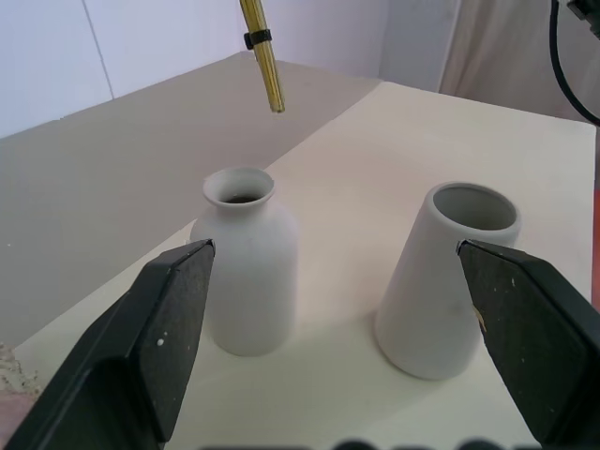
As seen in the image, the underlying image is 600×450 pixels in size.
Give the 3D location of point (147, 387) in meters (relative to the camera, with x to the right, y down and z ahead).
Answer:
(-0.026, 0.027, 0.061)

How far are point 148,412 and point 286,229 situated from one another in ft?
0.606

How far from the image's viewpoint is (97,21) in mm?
597

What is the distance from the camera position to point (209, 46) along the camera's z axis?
0.817m

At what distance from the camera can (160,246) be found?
1.235 feet

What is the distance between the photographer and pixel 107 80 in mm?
647

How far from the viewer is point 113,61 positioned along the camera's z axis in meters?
0.645

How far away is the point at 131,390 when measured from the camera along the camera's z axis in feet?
0.199

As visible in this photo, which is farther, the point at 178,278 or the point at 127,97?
the point at 127,97

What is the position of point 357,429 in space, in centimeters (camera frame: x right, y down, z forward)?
(3.9, 13.8, 24.9)

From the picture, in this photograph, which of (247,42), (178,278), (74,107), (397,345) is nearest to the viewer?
(178,278)

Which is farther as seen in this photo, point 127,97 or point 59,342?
point 127,97

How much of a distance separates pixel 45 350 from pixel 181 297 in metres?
0.287

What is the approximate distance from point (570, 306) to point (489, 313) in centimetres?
2.4

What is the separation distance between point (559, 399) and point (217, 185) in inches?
8.03

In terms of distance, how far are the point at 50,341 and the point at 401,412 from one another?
0.910 feet

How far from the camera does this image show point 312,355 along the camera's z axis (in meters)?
0.291

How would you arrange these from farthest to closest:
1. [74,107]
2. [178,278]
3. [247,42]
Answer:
[74,107] → [247,42] → [178,278]

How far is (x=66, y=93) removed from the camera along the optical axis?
0.595 metres

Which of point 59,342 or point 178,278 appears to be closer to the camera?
point 178,278

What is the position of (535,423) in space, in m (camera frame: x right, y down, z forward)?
(0.045, 0.038, 0.070)

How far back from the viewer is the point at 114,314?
0.213 ft

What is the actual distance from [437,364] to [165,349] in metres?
0.235
